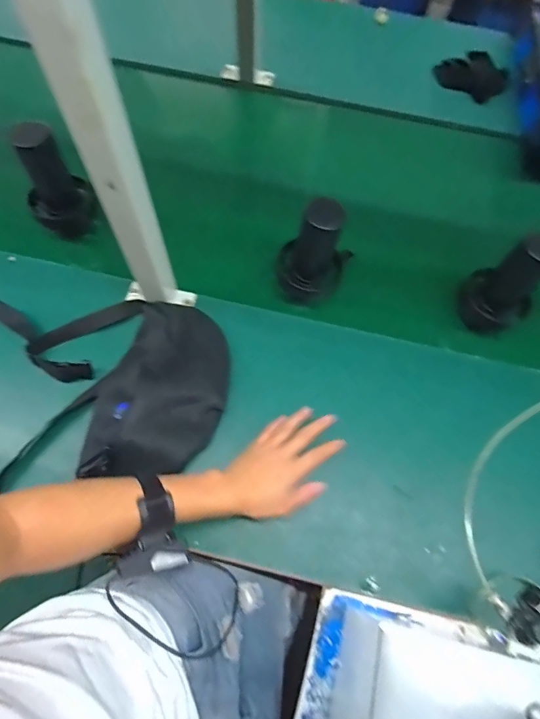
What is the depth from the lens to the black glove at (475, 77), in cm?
88.5
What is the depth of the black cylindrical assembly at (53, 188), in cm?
63.6
